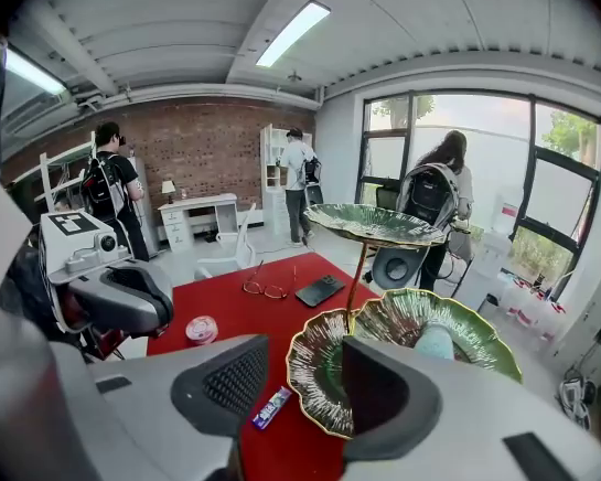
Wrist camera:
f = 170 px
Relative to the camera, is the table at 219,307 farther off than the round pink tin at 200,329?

Yes

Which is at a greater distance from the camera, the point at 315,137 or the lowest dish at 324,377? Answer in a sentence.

Between the point at 315,137 and the lowest dish at 324,377, the one lying at greater depth is the point at 315,137.

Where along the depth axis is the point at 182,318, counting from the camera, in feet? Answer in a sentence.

Measured from the camera, the point at 182,318 is 1.2 feet away.

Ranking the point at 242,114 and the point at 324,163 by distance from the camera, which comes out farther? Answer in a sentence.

In this photo, of the point at 242,114 and the point at 324,163, the more distant one is the point at 324,163.

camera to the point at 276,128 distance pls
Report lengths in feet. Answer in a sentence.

In camera coordinates, the point at 276,128 has a depth of 10.3 feet.

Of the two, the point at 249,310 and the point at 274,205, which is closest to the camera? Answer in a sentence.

Of the point at 249,310 and the point at 274,205, nearest the camera position is the point at 249,310.

